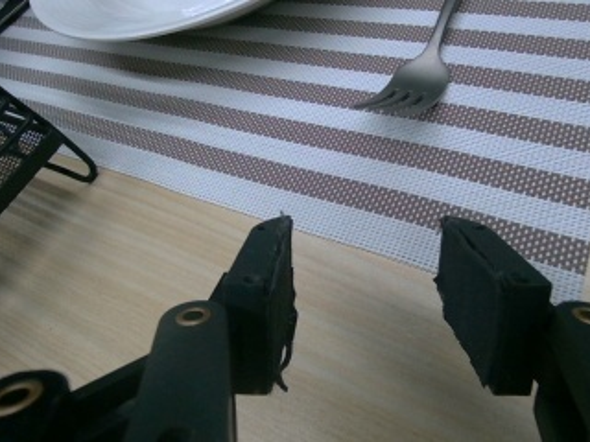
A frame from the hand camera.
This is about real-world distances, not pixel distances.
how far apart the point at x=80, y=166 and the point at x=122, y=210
4.3 cm

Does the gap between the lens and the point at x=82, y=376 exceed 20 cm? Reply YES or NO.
NO

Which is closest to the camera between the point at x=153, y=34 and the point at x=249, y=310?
the point at x=249, y=310

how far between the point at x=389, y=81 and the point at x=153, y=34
10.3 cm

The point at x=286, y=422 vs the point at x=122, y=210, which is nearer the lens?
the point at x=286, y=422

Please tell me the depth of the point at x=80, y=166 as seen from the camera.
20.4 cm

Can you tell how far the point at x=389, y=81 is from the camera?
17.1 cm

